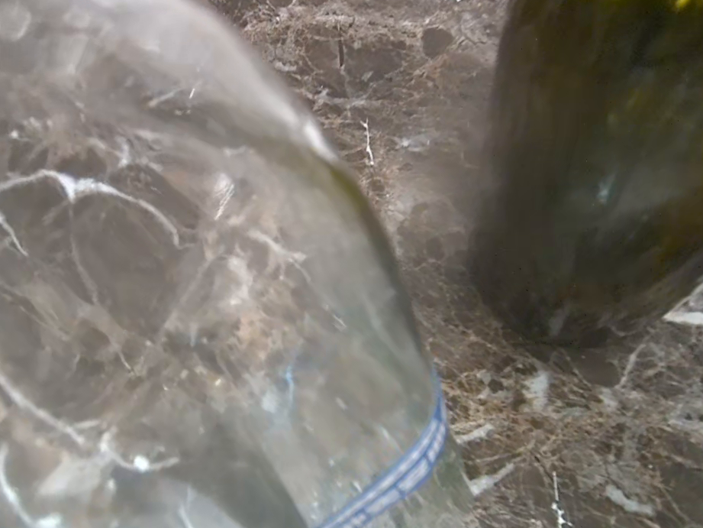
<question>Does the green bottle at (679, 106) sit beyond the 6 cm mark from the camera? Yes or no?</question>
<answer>Yes.</answer>
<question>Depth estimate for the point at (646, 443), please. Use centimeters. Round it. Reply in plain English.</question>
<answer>The point at (646, 443) sits 21 cm from the camera.</answer>
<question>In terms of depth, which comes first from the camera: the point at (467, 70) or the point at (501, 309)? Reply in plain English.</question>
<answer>Of the point at (467, 70) and the point at (501, 309), the one in front from the camera's view is the point at (501, 309).</answer>
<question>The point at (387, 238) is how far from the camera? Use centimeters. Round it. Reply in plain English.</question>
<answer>Looking through the camera, the point at (387, 238) is about 26 cm away.</answer>
